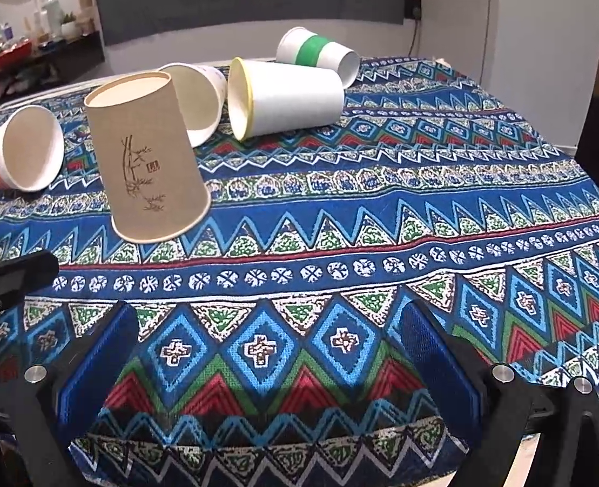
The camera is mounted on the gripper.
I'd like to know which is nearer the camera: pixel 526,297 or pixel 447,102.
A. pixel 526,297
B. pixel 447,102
A. pixel 526,297
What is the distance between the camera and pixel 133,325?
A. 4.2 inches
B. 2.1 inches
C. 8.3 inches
A. 4.2 inches
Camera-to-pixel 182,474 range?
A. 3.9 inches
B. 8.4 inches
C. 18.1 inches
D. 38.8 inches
A. 3.9 inches
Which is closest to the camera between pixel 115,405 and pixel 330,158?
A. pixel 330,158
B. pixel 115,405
B. pixel 115,405
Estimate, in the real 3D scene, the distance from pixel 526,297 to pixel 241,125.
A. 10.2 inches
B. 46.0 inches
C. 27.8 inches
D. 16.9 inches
A. 10.2 inches
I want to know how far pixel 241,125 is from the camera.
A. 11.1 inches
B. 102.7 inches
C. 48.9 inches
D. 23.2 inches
A. 11.1 inches
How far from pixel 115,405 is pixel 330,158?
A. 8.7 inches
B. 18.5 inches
A. 8.7 inches
